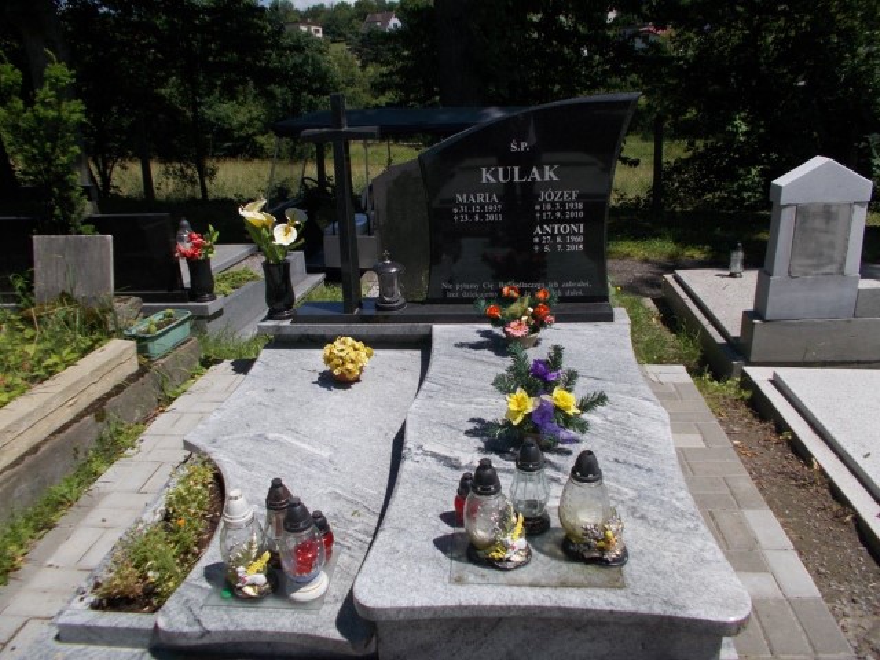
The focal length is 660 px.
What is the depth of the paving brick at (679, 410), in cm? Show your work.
Edges: (661, 405), (709, 408)
Actual size: about 21.8 cm
Apparent size = sqrt((709 - 661)^2 + (408 - 405)^2) = 48 px
Distance = focal length * actual size / apparent size = 660 * 21.8 / 48 = 299.8 cm
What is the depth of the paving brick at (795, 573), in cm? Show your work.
Edges: (764, 551), (820, 596)
Actual size: about 21.8 cm
Apparent size = sqrt((820 - 764)^2 + (596 - 551)^2) = 72 px
Distance = focal length * actual size / apparent size = 660 * 21.8 / 72 = 199.8 cm
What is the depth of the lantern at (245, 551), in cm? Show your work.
Edges: (236, 489), (252, 599)
Actual size: about 30.1 cm
Apparent size = sqrt((252 - 236)^2 + (599 - 489)^2) = 111 px
Distance = focal length * actual size / apparent size = 660 * 30.1 / 111 = 179.0 cm
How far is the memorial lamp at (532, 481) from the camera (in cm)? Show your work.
Edges: (529, 438), (530, 536)
Actual size: about 26.7 cm
Apparent size = sqrt((530 - 529)^2 + (536 - 438)^2) = 98 px
Distance = focal length * actual size / apparent size = 660 * 26.7 / 98 = 179.8 cm
